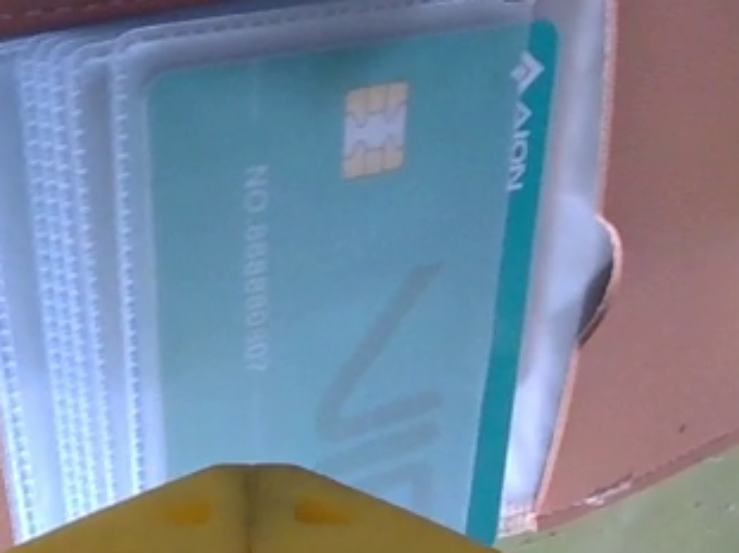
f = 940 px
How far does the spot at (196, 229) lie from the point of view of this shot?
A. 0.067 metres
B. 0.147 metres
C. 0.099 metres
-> C. 0.099 metres
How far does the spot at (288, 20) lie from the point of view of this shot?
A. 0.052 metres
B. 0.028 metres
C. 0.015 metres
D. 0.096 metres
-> D. 0.096 metres
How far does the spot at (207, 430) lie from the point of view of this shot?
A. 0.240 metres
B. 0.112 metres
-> B. 0.112 metres
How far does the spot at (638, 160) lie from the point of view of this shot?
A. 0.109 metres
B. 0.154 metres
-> B. 0.154 metres
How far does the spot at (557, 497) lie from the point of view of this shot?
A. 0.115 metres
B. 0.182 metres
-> B. 0.182 metres
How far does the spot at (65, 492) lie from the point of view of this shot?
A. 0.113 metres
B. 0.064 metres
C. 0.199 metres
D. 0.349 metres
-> A. 0.113 metres
